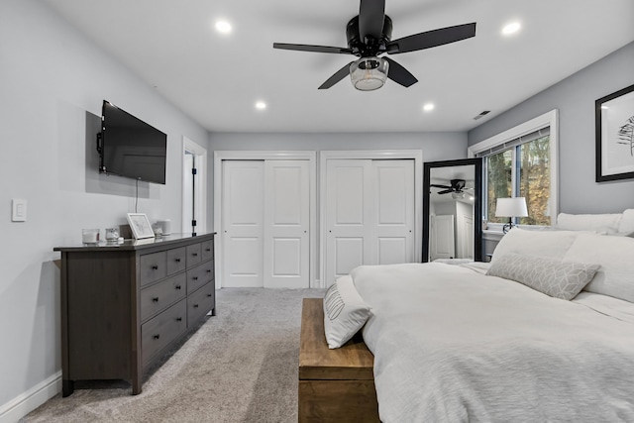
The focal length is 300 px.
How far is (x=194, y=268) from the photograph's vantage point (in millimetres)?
2805

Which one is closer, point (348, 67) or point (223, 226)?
point (348, 67)

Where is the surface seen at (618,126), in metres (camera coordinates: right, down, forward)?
(2.40, -0.68, 2.35)

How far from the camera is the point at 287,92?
3.15 m

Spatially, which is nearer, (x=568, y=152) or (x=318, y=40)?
(x=318, y=40)

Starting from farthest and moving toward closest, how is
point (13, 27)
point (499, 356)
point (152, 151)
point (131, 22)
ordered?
point (152, 151)
point (131, 22)
point (13, 27)
point (499, 356)

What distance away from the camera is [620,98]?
232cm

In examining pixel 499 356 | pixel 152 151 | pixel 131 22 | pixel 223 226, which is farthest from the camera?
pixel 223 226

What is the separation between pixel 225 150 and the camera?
4633 mm

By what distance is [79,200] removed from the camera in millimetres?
2098

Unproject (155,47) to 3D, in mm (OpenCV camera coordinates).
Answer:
(-1261, -1280, 2303)

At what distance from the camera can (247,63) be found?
8.39ft

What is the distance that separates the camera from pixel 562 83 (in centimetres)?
287

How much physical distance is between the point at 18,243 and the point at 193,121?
278 centimetres

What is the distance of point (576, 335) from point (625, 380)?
0.18m

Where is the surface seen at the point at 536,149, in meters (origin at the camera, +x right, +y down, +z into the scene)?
(2.49, -0.71, 3.36)

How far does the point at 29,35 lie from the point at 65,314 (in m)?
1.70

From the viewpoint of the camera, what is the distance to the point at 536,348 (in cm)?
108

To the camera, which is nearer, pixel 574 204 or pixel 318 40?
pixel 318 40

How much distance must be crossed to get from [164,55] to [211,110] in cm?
126

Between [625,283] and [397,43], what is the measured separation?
184cm

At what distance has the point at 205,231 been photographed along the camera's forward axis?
4512mm

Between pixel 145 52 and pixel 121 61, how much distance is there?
1.08ft
